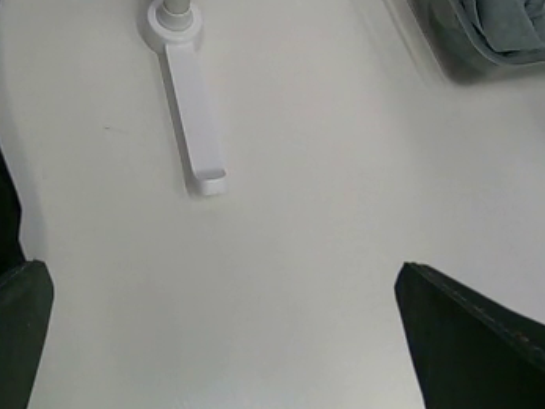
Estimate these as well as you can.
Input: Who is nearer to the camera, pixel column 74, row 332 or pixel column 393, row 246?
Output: pixel column 74, row 332
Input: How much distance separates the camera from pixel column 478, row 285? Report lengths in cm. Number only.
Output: 60.5
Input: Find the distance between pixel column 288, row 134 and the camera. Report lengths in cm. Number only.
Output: 61.0
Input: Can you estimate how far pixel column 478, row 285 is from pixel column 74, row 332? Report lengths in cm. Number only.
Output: 37.8
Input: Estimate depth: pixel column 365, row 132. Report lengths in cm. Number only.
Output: 63.8
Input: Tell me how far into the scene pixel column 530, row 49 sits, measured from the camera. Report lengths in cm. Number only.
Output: 62.6
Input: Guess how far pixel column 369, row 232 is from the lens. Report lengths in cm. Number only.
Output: 59.4
